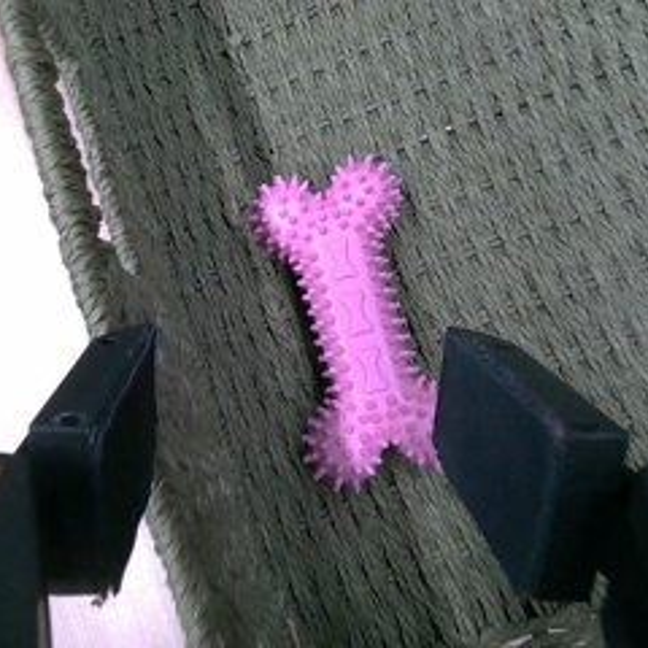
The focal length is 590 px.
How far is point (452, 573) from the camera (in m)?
0.215
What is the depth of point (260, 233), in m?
0.217
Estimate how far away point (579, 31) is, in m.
0.237
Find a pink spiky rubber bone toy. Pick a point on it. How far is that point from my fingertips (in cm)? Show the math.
Where the fingertips would meet: pixel (285, 357), depth ≈ 11.2 cm
Pink spiky rubber bone toy: pixel (352, 328), depth ≈ 20.3 cm
Forward = object depth - fingertip depth = 20.3 - 11.2 = 9.1 cm
Right of the fingertips ≈ 3.0 cm
Down from the fingertips ≈ -0.5 cm
Total distance = sqrt(forward^2 + right^2 + down^2) = sqrt(9.1^2 + 3.0^2 + (-0.5)^2) = 9.6 cm
